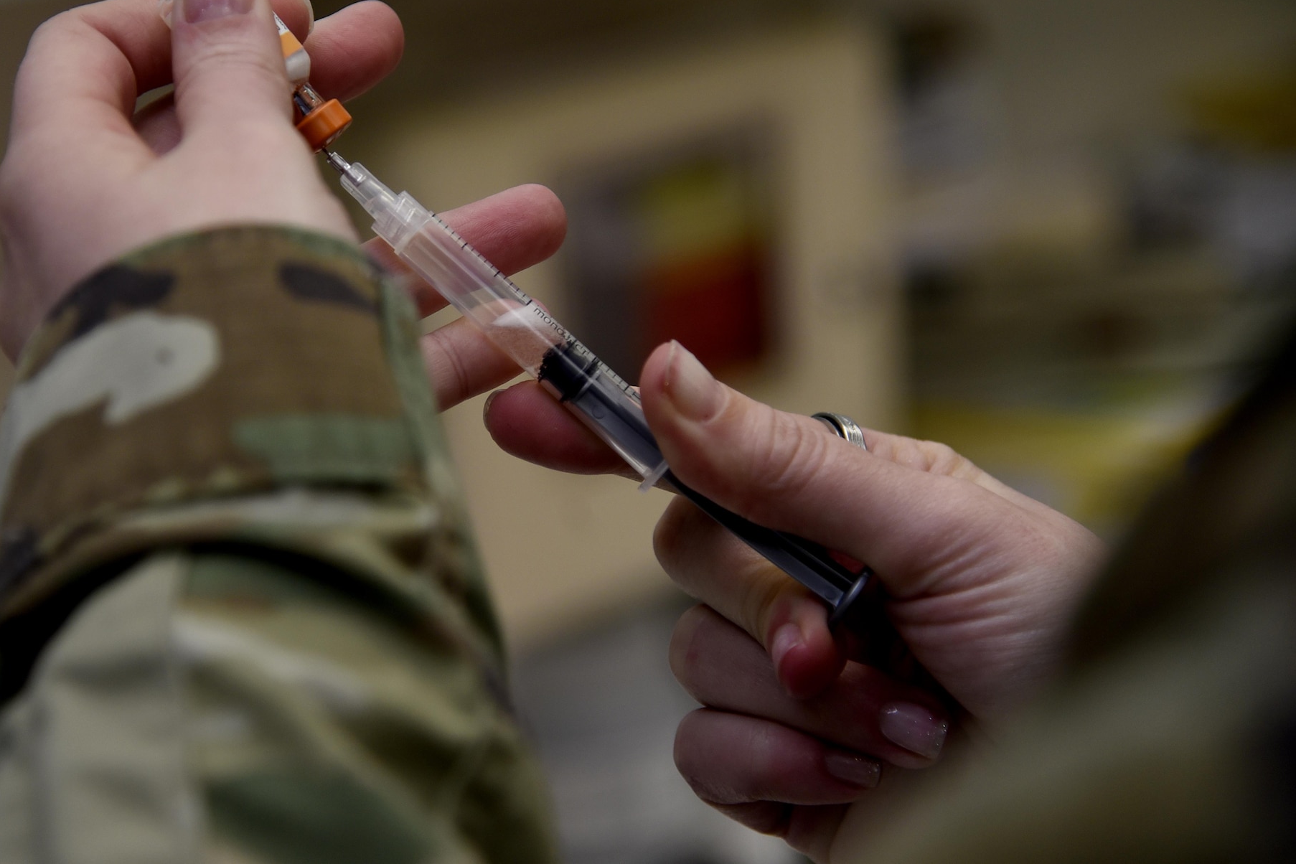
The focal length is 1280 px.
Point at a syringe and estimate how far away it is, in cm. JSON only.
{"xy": [569, 371], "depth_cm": 21.9}
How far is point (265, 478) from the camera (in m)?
0.14
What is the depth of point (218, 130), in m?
0.17
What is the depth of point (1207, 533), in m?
0.10
